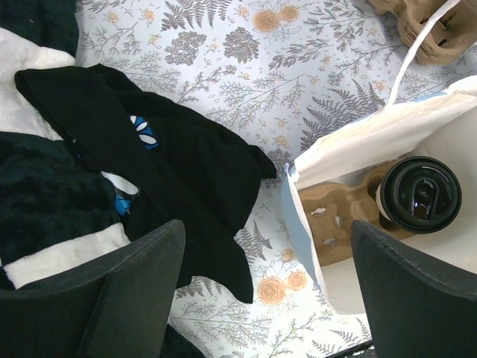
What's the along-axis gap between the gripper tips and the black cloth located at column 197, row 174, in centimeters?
~22.1 centimeters.
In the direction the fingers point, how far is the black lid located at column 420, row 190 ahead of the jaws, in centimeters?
~14.2 centimeters.
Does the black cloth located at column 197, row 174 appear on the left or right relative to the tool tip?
Left.
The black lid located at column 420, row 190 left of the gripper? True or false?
False.
